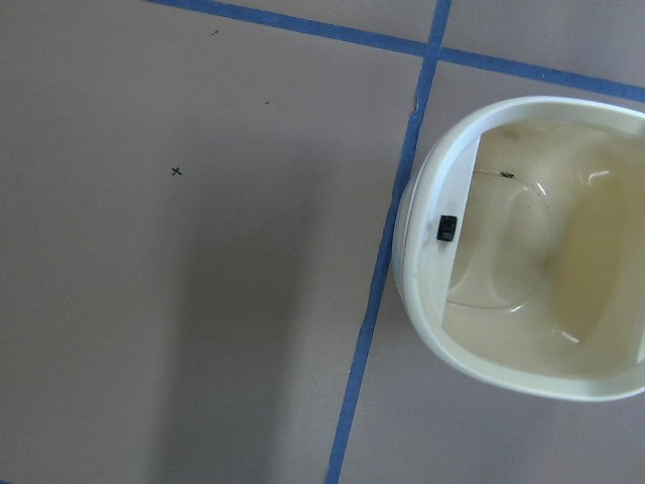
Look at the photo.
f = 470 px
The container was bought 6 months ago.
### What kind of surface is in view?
It is a plain greyish surface crossed by blue lines.

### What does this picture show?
A cream-coloured container with a small black object on its inner ledge sits on a greyish surface marked with blue lines, with a small black cross mark to the left.

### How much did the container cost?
The photo can't tell me that.

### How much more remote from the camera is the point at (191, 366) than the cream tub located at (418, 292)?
15 cm

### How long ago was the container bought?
6 months ago.

